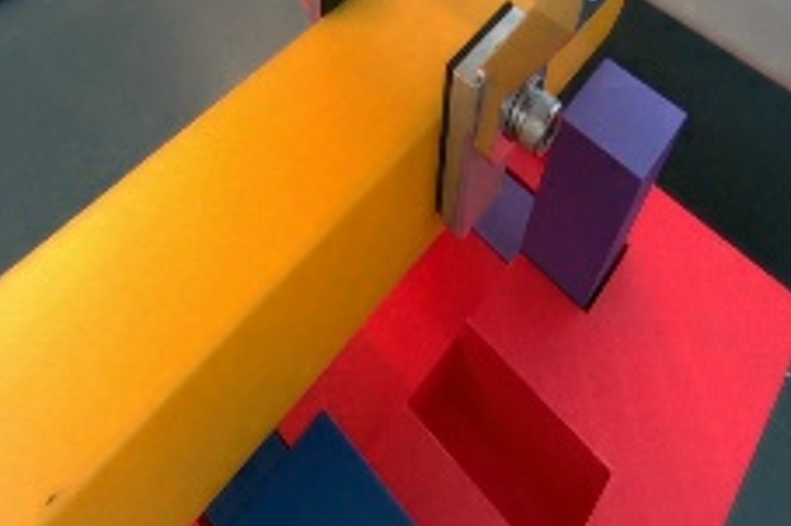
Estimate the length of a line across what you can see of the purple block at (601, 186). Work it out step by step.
Real span ≈ 3.1 cm
Edge pixels: (547, 160), (638, 204)
Span in pixels = sqrt((638 - 547)^2 + (204 - 160)^2) = 101 px
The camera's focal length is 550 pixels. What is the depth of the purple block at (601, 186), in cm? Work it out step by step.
Depth = focal length * real span / span in pixels = 550 * 3.1 / 101 = 16.9 cm
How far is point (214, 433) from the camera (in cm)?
10.0
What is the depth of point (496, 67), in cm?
10.5
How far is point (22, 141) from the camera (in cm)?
30.8
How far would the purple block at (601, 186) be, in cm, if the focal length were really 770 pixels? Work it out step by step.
Depth = focal length * real span / span in pixels = 770 * 3.1 / 101 = 23.6 cm
